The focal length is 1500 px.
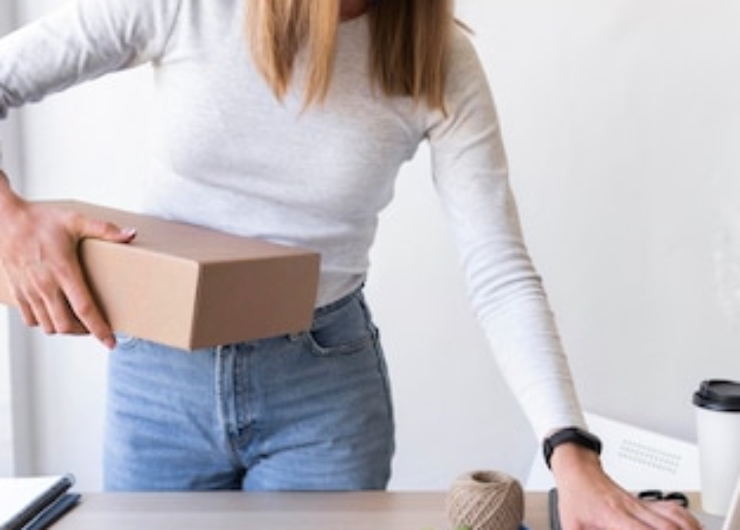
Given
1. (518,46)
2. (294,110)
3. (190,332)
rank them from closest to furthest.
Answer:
(190,332)
(294,110)
(518,46)

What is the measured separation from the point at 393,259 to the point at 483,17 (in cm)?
45

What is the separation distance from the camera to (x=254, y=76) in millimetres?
1705

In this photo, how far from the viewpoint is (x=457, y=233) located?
1746 mm

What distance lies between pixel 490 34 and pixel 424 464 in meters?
0.78

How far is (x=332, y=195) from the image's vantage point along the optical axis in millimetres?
1729

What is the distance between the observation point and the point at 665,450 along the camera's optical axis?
8.39 feet

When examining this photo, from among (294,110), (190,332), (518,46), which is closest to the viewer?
(190,332)

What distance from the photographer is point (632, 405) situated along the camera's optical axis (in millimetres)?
2723

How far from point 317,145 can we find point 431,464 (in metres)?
1.16

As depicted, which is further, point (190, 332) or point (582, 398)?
point (582, 398)

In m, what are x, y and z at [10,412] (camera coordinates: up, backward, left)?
(-0.26, -2.66, 0.64)

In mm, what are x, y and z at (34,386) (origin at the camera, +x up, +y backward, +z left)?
(-225, -2761, 619)

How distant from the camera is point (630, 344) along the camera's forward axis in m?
2.70

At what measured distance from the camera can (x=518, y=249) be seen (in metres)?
1.70

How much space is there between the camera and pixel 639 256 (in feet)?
8.79

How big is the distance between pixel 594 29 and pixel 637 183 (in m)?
0.28

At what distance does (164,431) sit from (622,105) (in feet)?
3.98

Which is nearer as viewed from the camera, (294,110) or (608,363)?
(294,110)

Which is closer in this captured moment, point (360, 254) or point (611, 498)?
point (611, 498)

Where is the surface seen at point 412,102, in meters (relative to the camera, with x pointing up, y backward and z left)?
(0.19, -1.74, -0.05)

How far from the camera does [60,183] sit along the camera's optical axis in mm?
2679

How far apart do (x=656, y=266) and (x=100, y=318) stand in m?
1.45
